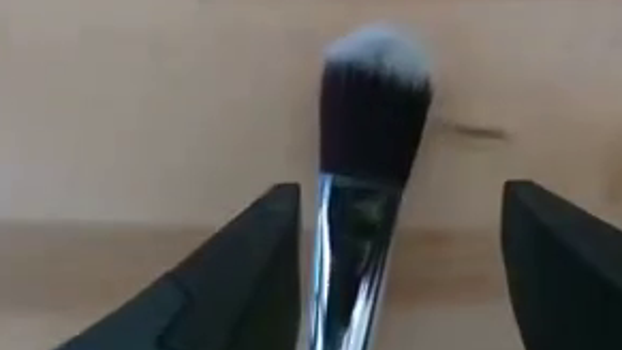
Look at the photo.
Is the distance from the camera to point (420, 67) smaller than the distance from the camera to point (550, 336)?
No.
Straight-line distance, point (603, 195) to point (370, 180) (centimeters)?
The Euclidean distance from point (603, 195) to point (370, 180) measures 4.3 centimetres.
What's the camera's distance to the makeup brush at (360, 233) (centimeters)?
The makeup brush at (360, 233) is at a depth of 12.8 centimetres.
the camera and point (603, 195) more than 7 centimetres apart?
Yes.
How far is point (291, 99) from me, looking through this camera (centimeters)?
Relative to the camera, point (291, 99) sits at a depth of 13.2 centimetres.
